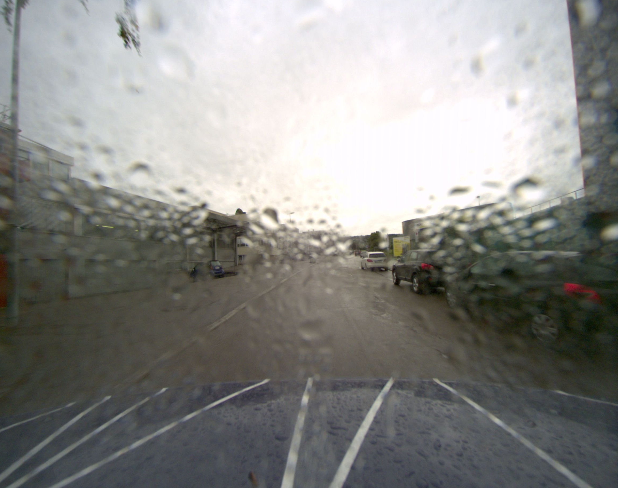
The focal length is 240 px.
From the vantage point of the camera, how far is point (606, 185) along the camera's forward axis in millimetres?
9161

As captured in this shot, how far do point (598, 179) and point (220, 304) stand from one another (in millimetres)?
14815

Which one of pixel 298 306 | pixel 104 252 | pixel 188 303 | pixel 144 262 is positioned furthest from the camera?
pixel 144 262

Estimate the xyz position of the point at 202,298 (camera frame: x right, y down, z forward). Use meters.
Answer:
(-4.12, 2.11, 9.38)

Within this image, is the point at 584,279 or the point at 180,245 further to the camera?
the point at 180,245

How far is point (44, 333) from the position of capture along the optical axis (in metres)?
5.36

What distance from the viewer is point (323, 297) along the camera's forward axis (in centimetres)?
877

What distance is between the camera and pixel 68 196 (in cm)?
1607

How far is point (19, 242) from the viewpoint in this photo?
13.7 meters

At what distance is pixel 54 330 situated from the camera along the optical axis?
547cm

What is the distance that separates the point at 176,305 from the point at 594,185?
16238 mm

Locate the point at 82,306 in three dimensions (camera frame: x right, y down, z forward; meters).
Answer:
(-7.93, 2.21, 8.48)

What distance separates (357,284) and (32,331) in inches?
424

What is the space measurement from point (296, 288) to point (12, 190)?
15819 mm

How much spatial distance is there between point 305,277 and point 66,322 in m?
11.8

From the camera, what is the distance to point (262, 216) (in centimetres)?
4882

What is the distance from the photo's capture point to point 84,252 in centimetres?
1661

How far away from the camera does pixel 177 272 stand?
941 inches

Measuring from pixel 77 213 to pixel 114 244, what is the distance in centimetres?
296

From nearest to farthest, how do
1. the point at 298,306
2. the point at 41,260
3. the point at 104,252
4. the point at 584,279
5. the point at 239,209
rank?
1. the point at 584,279
2. the point at 298,306
3. the point at 41,260
4. the point at 104,252
5. the point at 239,209

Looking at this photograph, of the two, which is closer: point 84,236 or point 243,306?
point 243,306

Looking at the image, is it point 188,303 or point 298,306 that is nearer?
point 298,306

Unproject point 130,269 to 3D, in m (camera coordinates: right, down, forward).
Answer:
(-14.48, 2.07, 19.79)
